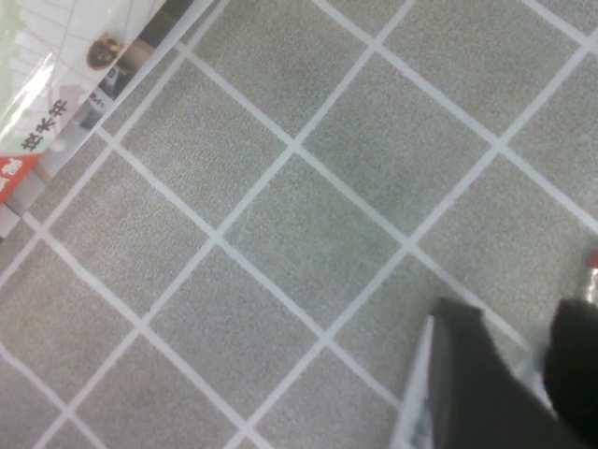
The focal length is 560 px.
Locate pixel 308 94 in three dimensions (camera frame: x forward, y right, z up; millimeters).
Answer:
(178, 5, 43)

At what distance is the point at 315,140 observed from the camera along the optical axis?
17.8 centimetres

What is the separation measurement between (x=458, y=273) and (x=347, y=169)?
0.151 ft

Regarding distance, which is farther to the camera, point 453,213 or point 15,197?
point 15,197

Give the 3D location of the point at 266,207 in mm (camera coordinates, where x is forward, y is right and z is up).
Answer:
(180, -8, 8)

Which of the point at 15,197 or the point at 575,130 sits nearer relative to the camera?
the point at 575,130

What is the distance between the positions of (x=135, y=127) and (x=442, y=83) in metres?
0.099

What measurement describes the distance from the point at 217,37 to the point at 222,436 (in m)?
0.128

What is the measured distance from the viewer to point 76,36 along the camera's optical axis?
0.172m

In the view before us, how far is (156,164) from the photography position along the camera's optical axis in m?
0.187

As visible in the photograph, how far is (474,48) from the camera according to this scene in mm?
169

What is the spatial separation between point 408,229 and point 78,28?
0.384 ft

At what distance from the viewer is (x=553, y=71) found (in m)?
0.166

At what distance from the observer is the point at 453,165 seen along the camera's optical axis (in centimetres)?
17.0

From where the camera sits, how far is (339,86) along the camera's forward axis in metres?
0.176

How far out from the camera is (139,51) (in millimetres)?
182

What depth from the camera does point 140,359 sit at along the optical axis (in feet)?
0.615

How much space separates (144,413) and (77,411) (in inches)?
0.94

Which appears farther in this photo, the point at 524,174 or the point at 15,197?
the point at 15,197

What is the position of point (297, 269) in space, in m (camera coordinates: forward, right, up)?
(0.179, 0.002, -0.012)

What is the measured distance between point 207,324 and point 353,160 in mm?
70
